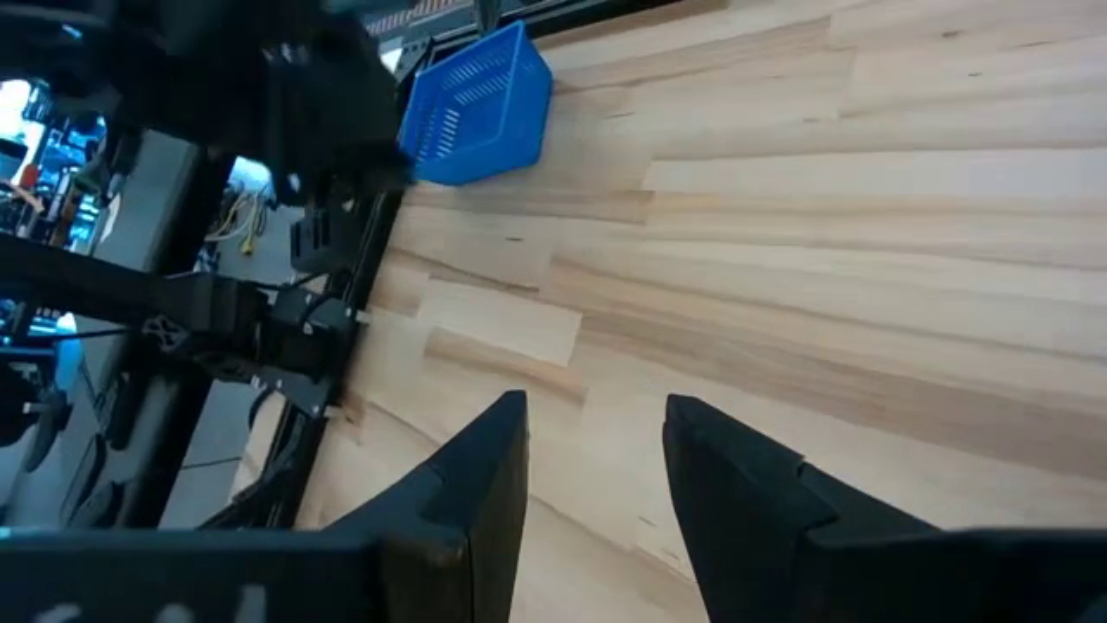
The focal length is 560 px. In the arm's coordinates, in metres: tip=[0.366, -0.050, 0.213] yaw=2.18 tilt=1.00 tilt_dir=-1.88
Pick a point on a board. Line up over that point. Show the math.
Board: pixel (793, 241)
Spot straight below the gripper: (902, 484)
Gap right in the image ≈ -0.030 m
Gap up in the image ≈ 0.138 m
Image right, in the arm's axes = (cos(yaw), sin(yaw)) = (cos(2.18), sin(2.18)) = (-0.572, 0.820)
Image up, in the arm's axes = (-sin(yaw), cos(yaw)) = (-0.820, -0.572)
Move = gap right × image right + gap up × image up = -0.030 × (-0.572, 0.820) + 0.138 × (-0.820, -0.572) = (-0.096, -0.104) m
Goal = tip + move = (0.366, -0.050) + (-0.096, -0.104) = (0.270, -0.154) m
Distance to move = √((-0.096)² + (-0.104)²) = 0.142 m
Lined up before moving (within 0.02 m)? 0.142 ≥ 0.02, so no
